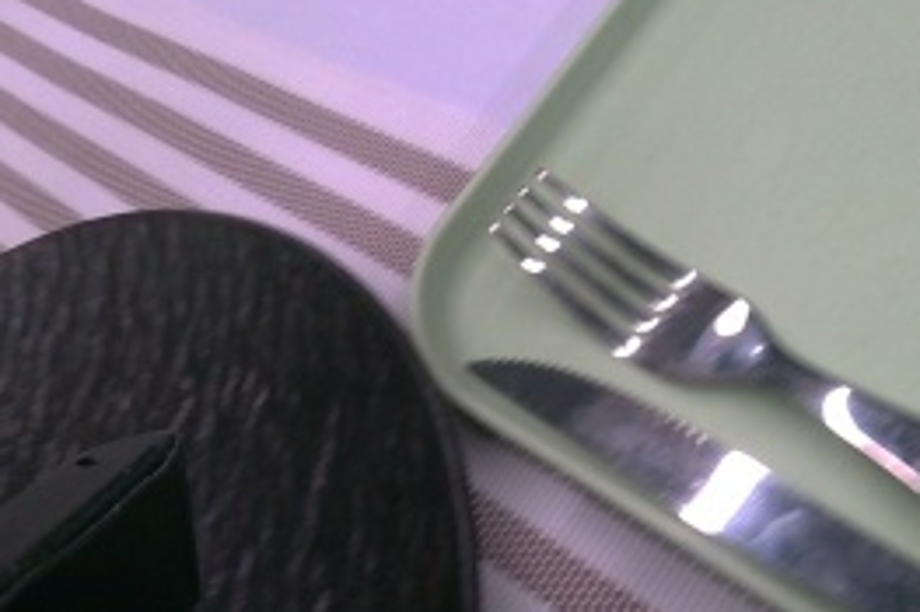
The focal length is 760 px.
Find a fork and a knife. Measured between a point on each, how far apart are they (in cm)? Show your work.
Fork: pixel (687, 323), depth ~ 16.4 cm
Knife: pixel (722, 498), depth ~ 14.6 cm
Offset across the image ~ 3.6 cm
Depth offset = 16.4 - 14.6 = 1.8 cm
Straight-line distance = sqrt(offset across the image**2 + depth offset**2) = sqrt(3.6**2 + 1.8**2) = 4.0 cm
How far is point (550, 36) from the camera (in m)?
0.211
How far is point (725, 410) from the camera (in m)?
0.155
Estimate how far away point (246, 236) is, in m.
0.184
